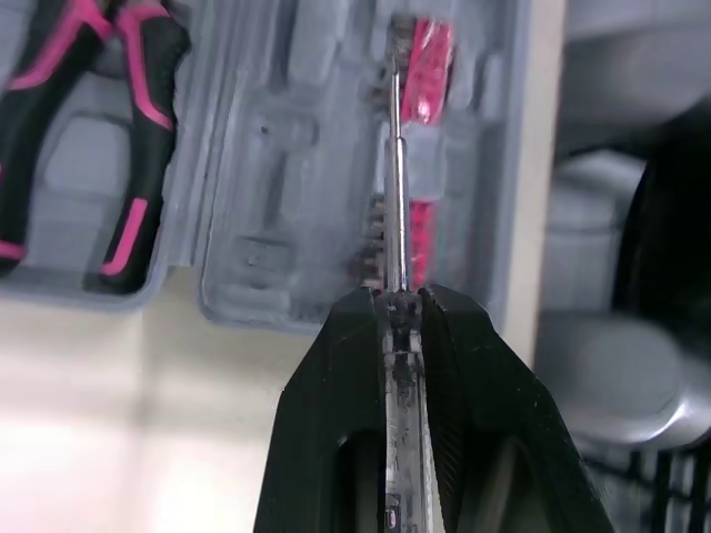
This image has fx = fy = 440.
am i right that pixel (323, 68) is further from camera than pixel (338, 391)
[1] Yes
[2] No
[1] Yes
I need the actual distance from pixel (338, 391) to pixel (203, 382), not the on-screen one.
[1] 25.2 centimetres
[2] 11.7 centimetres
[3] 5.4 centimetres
[2] 11.7 centimetres
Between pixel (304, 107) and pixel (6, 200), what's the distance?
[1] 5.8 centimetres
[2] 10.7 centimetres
[2] 10.7 centimetres
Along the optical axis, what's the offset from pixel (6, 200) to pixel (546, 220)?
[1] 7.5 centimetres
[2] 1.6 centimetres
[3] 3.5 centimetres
[1] 7.5 centimetres
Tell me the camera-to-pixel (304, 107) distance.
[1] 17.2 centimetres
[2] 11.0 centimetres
[1] 17.2 centimetres
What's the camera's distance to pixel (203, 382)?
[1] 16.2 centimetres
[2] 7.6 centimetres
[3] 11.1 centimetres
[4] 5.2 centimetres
[1] 16.2 centimetres
